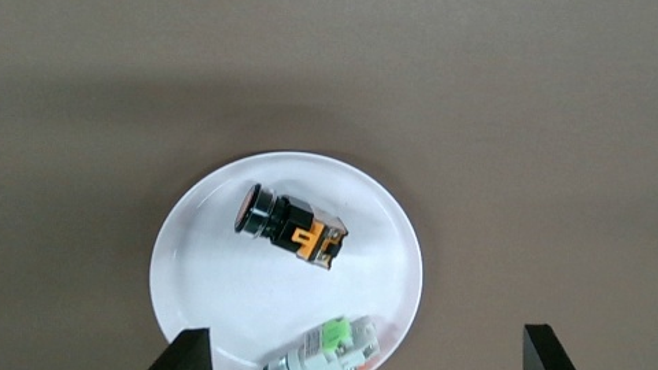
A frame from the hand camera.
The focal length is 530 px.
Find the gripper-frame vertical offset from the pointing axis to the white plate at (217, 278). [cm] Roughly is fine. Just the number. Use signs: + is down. 6
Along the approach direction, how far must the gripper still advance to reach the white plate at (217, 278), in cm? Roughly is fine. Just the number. 20
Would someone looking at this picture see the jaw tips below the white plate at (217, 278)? yes
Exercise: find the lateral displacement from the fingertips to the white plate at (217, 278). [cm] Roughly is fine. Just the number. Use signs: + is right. -12
